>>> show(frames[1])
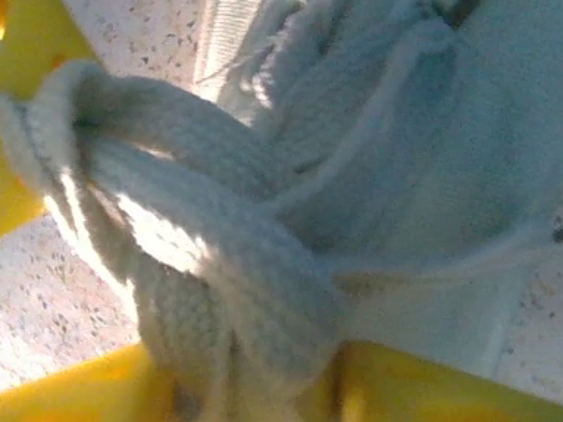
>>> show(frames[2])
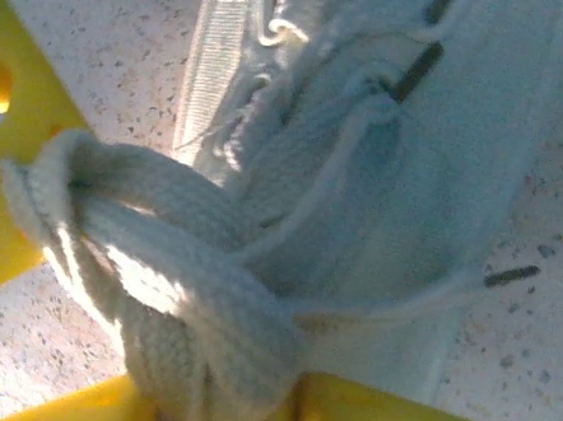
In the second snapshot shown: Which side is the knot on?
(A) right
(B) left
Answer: B
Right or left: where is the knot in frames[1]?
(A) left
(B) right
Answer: A
